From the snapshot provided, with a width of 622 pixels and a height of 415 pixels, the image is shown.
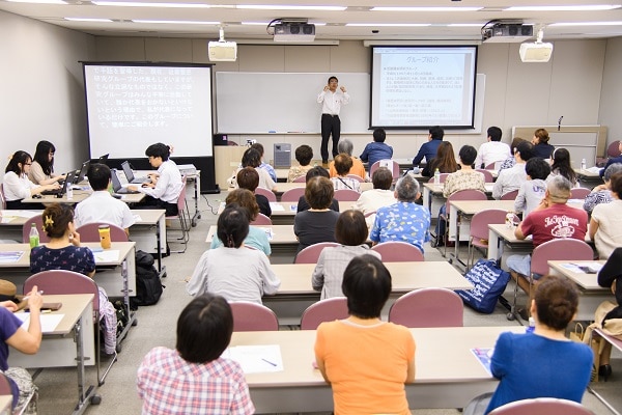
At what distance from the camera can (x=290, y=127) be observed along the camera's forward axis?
12.0 m

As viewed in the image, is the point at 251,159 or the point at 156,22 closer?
the point at 251,159

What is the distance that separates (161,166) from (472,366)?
17.6 feet

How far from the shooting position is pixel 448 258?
700 cm

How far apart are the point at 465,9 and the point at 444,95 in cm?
462

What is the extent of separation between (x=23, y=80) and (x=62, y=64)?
168 cm

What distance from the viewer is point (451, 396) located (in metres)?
2.74

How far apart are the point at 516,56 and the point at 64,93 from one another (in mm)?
8888

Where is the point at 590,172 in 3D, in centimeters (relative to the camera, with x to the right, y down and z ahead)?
(437, -54, 905)

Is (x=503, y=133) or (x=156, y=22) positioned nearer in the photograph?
(x=156, y=22)

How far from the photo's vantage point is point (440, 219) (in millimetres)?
7371

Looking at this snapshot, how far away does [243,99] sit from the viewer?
1180 cm

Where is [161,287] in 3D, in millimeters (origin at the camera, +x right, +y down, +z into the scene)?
(-1454, 780, 5617)

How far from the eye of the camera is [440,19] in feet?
28.0

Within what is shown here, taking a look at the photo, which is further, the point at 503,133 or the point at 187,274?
the point at 503,133

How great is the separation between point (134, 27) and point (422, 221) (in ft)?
24.0

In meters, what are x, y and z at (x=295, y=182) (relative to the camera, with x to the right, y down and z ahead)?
(-0.20, -0.34, 7.78)

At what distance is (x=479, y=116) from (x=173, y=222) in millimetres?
6929

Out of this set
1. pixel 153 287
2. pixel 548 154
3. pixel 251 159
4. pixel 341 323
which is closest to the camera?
pixel 341 323

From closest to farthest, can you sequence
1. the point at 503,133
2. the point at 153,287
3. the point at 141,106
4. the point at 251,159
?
the point at 153,287 → the point at 251,159 → the point at 141,106 → the point at 503,133

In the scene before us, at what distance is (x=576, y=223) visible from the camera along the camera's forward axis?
4.77 m

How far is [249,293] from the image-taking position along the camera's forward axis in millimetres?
3318

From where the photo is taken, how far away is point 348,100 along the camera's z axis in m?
11.9
